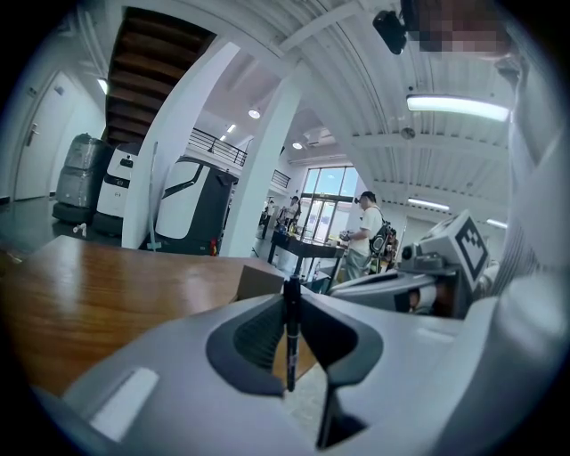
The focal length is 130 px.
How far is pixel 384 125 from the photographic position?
1.461 m

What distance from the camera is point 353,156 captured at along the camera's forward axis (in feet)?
7.612

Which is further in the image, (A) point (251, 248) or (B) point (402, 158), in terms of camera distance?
(B) point (402, 158)

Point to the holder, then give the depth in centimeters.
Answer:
[259, 281], 24.0 centimeters

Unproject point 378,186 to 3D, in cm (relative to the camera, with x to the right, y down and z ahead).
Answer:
(265.8, -120.8, 336.0)

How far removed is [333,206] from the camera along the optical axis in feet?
19.875

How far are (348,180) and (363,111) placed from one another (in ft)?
15.326

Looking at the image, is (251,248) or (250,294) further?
(251,248)

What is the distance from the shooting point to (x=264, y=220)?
458.0cm

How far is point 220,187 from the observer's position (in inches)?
48.99

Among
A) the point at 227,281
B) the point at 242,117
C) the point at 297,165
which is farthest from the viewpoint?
the point at 297,165

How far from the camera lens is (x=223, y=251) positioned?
43.81 inches

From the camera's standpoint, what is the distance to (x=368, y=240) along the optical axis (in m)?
1.402

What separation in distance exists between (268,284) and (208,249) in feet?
4.270

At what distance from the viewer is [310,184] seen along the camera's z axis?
6857 millimetres

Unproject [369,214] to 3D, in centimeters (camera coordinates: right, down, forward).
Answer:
(89.5, -15.4, 133.0)

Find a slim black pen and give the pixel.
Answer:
(291, 335)

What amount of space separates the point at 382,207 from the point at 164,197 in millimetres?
6023

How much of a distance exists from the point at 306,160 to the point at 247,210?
658.9 centimetres
